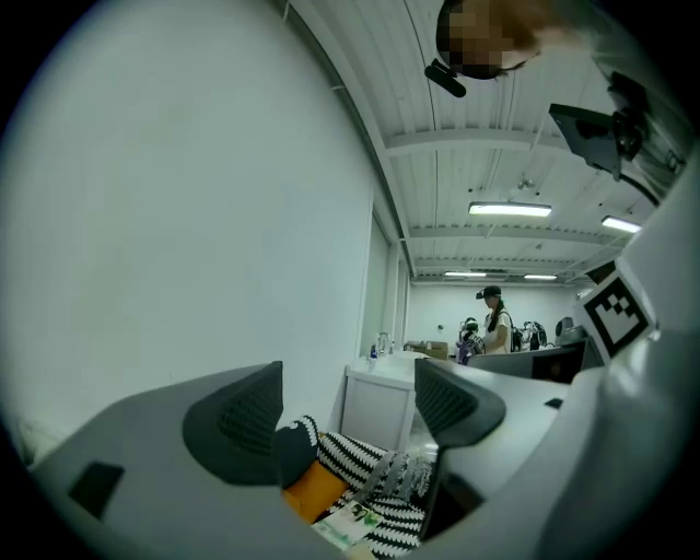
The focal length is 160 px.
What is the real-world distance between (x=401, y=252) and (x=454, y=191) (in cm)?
181.0

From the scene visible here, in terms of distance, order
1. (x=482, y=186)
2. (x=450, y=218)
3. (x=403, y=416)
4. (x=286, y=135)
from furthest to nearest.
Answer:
(x=450, y=218), (x=482, y=186), (x=403, y=416), (x=286, y=135)

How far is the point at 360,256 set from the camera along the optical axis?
48.94 inches

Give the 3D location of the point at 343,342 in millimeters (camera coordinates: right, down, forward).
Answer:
(-33, 386, 1012)

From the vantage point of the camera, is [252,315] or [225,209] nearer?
[225,209]

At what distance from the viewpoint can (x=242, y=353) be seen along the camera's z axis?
0.416m

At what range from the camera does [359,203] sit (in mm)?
1217

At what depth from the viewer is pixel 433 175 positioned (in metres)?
1.638

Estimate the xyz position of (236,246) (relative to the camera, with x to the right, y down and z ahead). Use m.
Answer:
(-0.318, -0.102, 0.408)

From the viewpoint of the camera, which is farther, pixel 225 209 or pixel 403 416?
pixel 403 416

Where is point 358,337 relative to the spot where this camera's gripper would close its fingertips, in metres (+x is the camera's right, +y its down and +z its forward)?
(0.061, 0.367, 1.106)

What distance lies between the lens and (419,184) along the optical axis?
71.86 inches

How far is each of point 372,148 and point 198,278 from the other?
1848 mm

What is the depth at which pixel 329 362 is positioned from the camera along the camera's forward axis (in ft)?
2.811

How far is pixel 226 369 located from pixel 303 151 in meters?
0.891

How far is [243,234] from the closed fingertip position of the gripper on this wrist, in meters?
0.486

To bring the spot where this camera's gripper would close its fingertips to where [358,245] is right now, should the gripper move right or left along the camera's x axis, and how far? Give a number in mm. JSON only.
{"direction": "right", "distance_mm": 59}

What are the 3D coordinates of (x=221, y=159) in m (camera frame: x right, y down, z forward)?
(-0.355, -0.344, 0.324)

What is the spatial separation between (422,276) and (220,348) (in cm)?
510.7

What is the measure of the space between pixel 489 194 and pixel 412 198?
1.068 m

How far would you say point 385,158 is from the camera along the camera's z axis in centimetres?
135.0

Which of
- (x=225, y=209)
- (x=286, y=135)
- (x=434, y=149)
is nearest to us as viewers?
(x=225, y=209)

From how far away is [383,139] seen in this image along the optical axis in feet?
4.228

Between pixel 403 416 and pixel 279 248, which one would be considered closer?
pixel 279 248

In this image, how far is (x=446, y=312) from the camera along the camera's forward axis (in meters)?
4.396

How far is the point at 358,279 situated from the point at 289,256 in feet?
2.207

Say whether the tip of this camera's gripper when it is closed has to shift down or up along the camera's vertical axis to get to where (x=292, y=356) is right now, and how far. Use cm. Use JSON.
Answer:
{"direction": "down", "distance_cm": 24.1}
